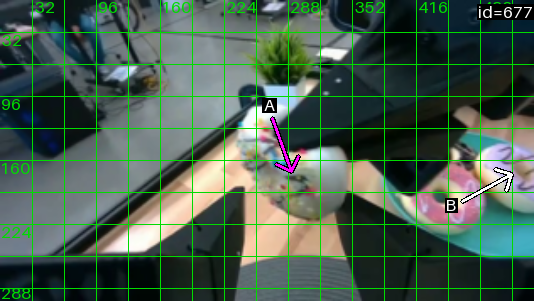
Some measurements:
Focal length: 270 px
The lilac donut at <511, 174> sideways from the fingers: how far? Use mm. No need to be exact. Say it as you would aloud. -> two hundred fifty-six millimetres to the right
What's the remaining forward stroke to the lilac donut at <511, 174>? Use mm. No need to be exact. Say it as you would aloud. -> one hundred seventy-four millimetres
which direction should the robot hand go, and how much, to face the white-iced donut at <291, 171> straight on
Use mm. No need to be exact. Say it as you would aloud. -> two millimetres to the left and seventeen millimetres up
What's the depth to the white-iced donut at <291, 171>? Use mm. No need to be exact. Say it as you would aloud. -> ninety-four millimetres
